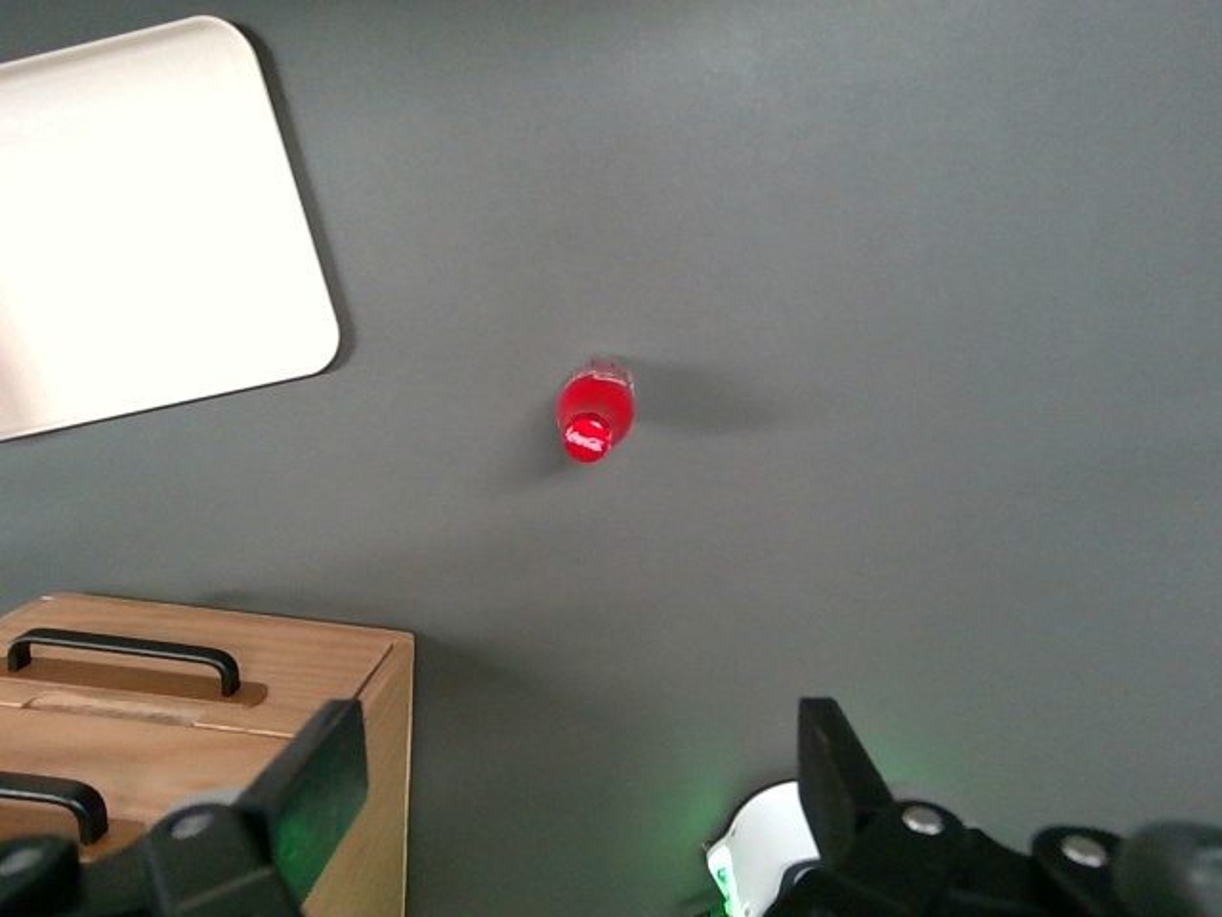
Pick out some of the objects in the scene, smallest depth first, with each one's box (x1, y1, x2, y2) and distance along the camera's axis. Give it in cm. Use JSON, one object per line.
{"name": "red bottle", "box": [558, 359, 634, 462], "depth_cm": 45.6}
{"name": "wooden drawer box", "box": [0, 594, 414, 917], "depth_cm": 47.8}
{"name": "white tray", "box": [0, 17, 340, 439], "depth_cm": 57.2}

